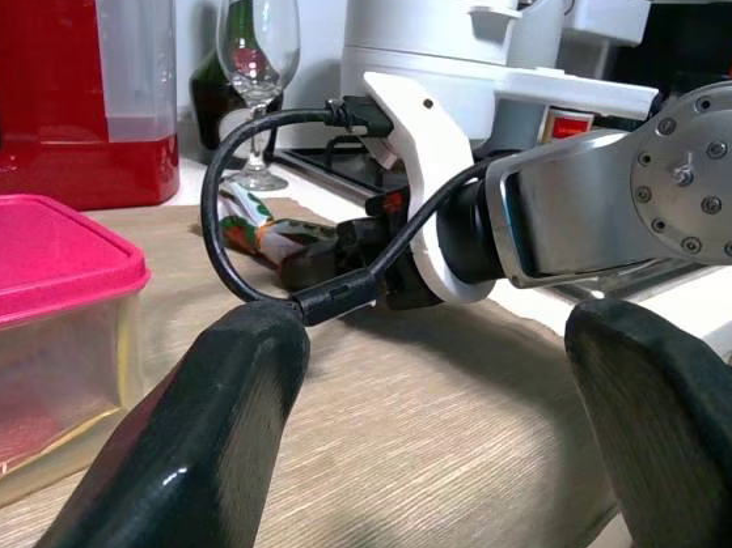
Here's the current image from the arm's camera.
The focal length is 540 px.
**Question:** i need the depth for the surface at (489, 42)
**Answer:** 0.534 m

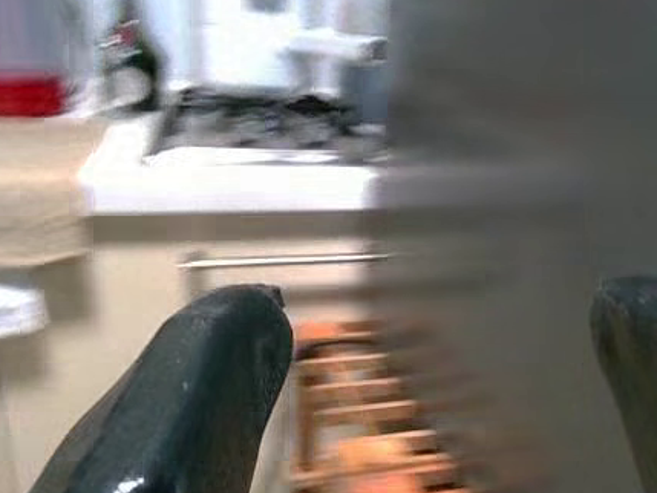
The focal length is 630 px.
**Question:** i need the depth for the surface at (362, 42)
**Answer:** 0.775 m

